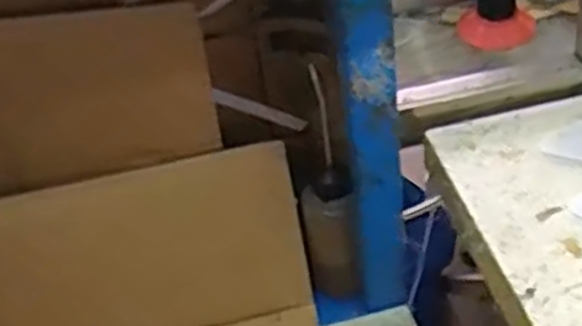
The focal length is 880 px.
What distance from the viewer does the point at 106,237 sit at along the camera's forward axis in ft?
2.01

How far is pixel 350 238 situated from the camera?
0.62 meters

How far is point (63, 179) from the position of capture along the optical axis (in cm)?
60.2

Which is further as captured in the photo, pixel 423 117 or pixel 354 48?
pixel 423 117

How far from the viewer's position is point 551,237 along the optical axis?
0.57 meters

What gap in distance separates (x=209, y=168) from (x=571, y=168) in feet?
0.86

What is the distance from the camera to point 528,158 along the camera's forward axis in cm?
64.1

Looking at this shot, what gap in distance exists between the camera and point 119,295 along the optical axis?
2.064 feet

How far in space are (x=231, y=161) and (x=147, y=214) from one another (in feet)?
0.22

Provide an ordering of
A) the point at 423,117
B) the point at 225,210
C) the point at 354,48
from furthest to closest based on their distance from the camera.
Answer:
1. the point at 423,117
2. the point at 225,210
3. the point at 354,48

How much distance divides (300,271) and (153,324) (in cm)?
11.0

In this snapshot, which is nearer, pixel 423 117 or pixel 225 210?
pixel 225 210

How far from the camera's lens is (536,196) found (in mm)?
608

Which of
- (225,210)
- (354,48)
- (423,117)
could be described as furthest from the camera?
(423,117)

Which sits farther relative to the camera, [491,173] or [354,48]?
[491,173]

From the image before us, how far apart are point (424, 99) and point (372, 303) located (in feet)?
0.54

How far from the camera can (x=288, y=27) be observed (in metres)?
0.59

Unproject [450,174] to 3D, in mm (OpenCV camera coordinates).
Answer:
(117, 8, 637)

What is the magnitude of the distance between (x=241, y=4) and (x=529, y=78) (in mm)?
259

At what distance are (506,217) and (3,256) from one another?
1.101ft

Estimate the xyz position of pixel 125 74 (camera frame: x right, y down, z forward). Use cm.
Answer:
(-9.9, -5.3, 55.2)

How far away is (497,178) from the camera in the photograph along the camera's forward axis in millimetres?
626

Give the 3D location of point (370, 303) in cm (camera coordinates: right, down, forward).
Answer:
(5.9, 10.5, 64.8)
